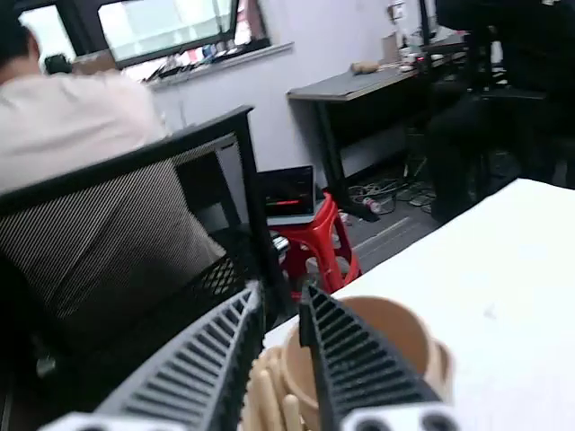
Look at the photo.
Question: Which is closest to the camera between the surface at (379,367) and the upright wooden chopsticks near (268,399)?
Answer: the surface at (379,367)

Question: depth from camera for the surface at (114,400)
Measure in inches.
Answer: ~3.1 inches

Question: Give me the direct distance from the upright wooden chopsticks near (268,399) to the surface at (534,382). Measure in inches.
Answer: ~10.7 inches

